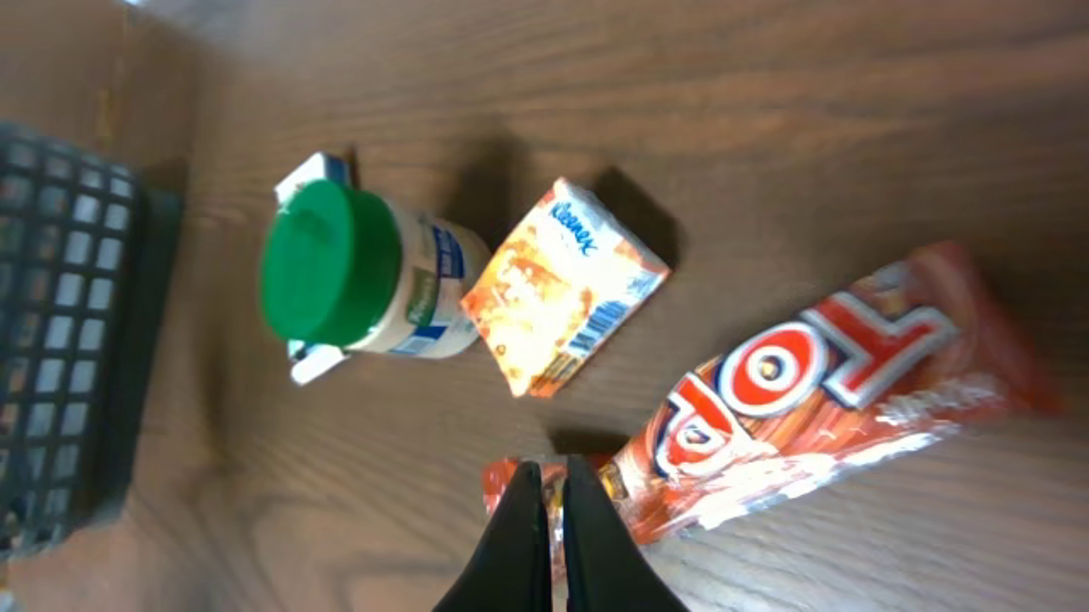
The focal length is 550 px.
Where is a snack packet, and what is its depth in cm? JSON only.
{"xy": [897, 364], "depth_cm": 14.1}
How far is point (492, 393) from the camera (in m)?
0.255
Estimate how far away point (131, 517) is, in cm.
48.8
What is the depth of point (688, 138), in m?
0.213
